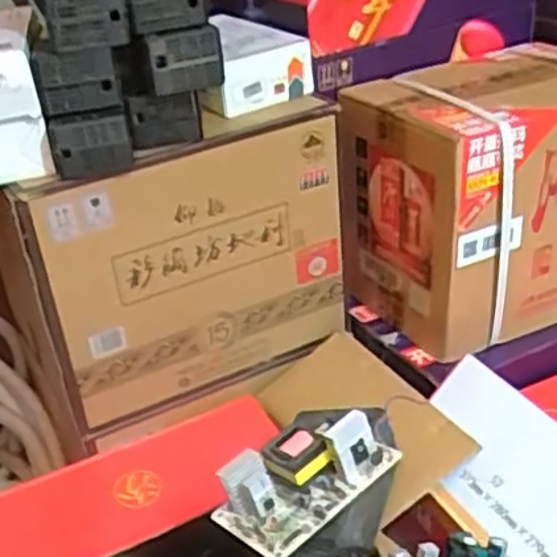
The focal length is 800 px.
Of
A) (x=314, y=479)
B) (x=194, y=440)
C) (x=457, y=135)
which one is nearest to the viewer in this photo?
(x=314, y=479)

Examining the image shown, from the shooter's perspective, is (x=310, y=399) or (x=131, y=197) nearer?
(x=131, y=197)

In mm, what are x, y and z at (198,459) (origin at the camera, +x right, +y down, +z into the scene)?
(-95, 216, 944)

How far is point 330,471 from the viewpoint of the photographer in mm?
756

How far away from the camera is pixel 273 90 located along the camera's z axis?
920 mm

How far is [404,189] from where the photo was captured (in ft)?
3.08

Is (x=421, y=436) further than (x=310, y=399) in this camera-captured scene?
No

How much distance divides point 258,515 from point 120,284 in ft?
0.98

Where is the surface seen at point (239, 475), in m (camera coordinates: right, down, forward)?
(-0.036, 0.185, 0.744)

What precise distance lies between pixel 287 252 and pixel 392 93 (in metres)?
0.23

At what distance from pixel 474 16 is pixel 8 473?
953 mm

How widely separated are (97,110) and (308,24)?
27.4cm

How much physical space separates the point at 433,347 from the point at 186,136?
0.40m

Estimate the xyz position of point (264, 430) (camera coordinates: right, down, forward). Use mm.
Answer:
(-17, 190, 990)

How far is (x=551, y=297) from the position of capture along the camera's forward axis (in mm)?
1014

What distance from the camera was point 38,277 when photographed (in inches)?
32.27

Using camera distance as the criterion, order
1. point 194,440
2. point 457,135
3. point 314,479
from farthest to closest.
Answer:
point 194,440, point 457,135, point 314,479

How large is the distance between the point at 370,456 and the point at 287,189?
1.086ft

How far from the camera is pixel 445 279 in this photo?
0.93 m

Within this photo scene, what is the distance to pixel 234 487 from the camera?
74.4cm

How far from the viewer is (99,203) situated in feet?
2.69

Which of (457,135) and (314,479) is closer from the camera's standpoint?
(314,479)

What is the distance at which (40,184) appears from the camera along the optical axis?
0.80 meters
